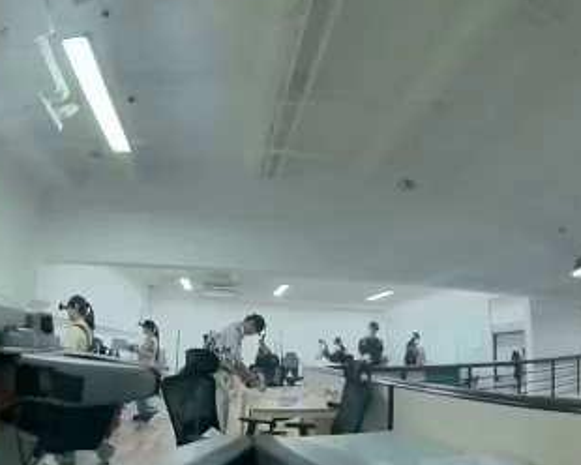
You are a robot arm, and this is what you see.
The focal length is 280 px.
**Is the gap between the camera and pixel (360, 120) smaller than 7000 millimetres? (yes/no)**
Yes

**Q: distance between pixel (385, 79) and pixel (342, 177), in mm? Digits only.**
1493

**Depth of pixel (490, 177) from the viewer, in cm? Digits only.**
375.4

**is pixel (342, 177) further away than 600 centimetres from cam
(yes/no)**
No

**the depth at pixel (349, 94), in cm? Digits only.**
277.1

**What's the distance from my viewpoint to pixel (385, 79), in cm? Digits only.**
261.8

